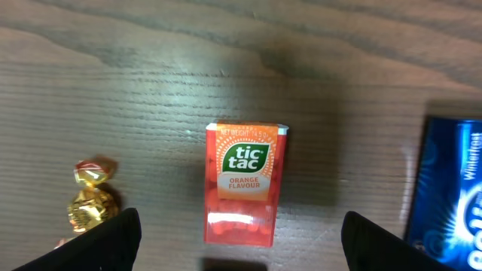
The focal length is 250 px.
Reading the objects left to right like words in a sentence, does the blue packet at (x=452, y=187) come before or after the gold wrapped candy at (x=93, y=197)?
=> after
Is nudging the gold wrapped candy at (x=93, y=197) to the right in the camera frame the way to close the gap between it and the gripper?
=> yes
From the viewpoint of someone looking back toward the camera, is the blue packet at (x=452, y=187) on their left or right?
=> left
